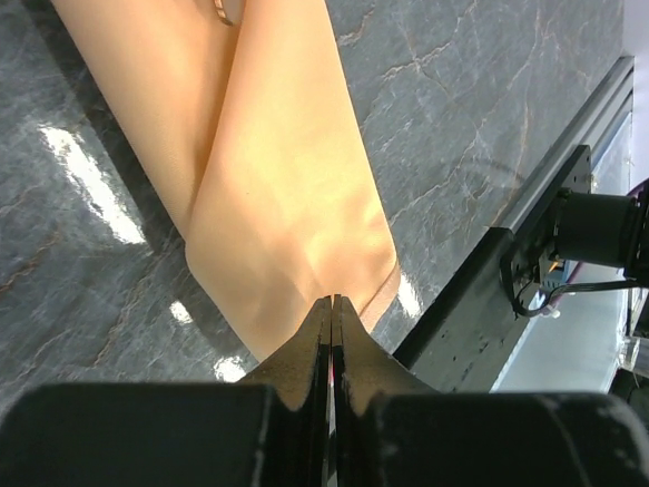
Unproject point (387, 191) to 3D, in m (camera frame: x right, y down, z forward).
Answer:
(0.033, -0.027, 0.227)

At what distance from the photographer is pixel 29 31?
11.4 centimetres

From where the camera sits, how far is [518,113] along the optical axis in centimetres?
32.6

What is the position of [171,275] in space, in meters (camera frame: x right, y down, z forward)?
(-0.052, 0.011, 0.151)

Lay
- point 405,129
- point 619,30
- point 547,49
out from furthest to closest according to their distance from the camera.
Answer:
point 619,30, point 547,49, point 405,129

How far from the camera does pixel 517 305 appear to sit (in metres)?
0.367

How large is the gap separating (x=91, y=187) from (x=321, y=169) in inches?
2.96

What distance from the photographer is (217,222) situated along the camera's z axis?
13.5cm

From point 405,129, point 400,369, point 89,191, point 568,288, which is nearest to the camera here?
point 400,369

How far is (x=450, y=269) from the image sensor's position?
0.946 feet

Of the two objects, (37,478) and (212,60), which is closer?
(37,478)

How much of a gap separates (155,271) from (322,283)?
60 mm

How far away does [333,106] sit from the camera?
162mm

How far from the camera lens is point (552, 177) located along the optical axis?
0.393 metres

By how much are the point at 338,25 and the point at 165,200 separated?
111 millimetres

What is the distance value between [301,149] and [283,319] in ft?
0.197

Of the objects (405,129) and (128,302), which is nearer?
(128,302)

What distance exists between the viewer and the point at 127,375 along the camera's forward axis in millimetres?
145

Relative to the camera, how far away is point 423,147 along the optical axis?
0.804 feet

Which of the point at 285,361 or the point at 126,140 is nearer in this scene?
the point at 285,361

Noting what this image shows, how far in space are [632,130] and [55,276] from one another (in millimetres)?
710

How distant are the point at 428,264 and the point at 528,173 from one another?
15.6 centimetres

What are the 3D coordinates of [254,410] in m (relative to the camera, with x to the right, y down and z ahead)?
(-0.005, 0.013, 0.033)
